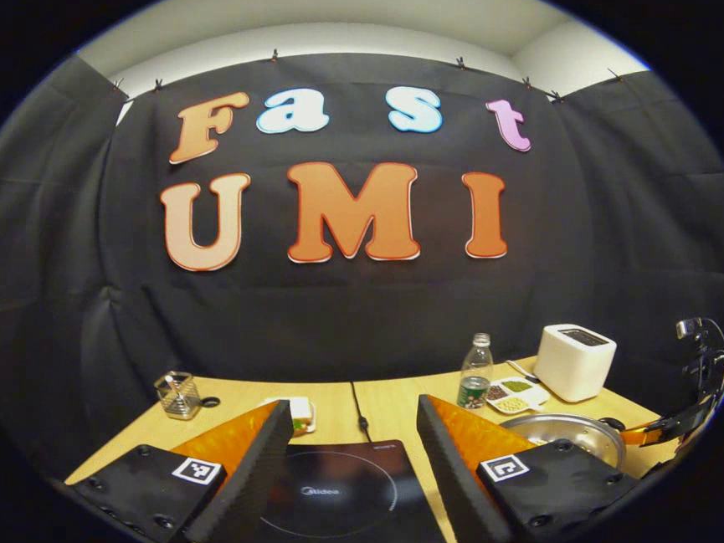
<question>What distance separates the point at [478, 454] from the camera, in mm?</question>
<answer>Roughly 72 millimetres</answer>
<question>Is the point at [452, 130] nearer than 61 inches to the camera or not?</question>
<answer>Yes</answer>
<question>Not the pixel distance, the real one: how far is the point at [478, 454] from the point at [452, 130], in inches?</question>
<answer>Roughly 35.3 inches</answer>
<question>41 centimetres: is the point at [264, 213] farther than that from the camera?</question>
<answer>Yes</answer>
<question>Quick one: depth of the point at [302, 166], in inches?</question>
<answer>Roughly 26.6 inches</answer>
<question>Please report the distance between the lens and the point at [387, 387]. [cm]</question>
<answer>Roughly 64.9 centimetres</answer>
